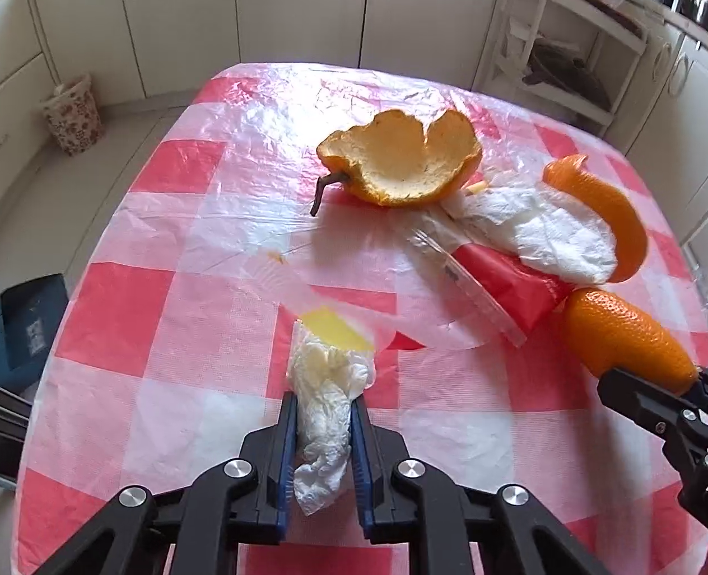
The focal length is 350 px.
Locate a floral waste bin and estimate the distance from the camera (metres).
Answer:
[71, 114], 0.729 metres

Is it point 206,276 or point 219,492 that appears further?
point 206,276

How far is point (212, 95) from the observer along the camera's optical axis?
0.25m

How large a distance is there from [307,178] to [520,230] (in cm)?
12.3

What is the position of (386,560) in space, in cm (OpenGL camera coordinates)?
(1.5, -9.9, -9.7)

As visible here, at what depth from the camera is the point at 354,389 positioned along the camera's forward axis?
115 millimetres

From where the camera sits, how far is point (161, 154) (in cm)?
19.9

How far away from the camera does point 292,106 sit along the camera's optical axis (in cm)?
24.5

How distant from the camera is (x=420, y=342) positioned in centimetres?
14.9

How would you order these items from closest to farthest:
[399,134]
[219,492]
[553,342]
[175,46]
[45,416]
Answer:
1. [219,492]
2. [45,416]
3. [553,342]
4. [399,134]
5. [175,46]

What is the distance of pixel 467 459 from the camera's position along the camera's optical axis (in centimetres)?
12.3

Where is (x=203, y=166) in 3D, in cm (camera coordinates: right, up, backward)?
(-9.4, 7.9, -19.5)

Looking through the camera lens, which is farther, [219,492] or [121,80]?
[121,80]

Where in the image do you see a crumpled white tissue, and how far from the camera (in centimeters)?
[326,400], 11.1 centimeters

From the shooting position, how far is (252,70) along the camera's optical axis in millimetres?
282

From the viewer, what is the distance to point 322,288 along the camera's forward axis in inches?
6.20

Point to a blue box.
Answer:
(23,321)

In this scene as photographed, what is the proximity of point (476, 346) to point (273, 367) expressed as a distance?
0.09 metres

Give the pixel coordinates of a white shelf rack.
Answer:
(567, 47)

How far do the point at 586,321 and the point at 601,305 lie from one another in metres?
0.01

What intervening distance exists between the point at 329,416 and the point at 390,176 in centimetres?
13.4

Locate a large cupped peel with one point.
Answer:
[404, 159]
